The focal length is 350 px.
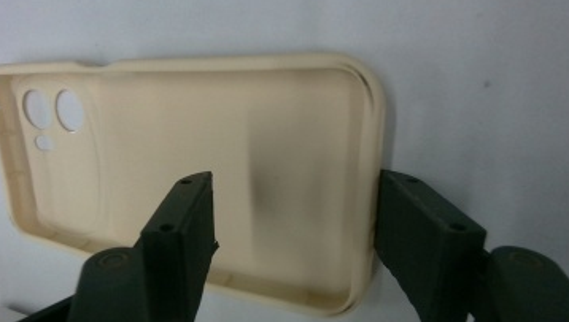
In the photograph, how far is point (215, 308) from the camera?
14.4 centimetres

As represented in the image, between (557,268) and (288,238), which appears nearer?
(557,268)

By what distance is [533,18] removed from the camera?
87 millimetres

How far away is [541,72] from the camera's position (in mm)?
89

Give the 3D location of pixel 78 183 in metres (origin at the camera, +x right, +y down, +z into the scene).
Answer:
(-0.098, 0.011, 0.159)

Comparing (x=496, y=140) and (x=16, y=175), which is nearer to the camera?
(x=496, y=140)

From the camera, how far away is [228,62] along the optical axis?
4.64 inches

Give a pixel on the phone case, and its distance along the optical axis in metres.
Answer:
(193, 159), 0.132 metres

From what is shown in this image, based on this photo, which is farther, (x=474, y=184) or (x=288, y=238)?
(x=288, y=238)

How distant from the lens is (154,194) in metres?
0.143

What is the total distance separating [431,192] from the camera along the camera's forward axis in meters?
0.080

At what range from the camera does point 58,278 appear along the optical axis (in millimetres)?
183

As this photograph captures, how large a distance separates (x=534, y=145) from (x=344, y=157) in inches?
1.95

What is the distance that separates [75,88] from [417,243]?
0.148m

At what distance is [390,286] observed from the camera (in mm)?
114

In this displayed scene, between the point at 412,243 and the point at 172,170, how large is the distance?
3.76 inches

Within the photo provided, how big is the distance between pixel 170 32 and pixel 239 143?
0.047 m

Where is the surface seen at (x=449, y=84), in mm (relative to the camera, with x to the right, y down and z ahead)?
(44, -21, 96)
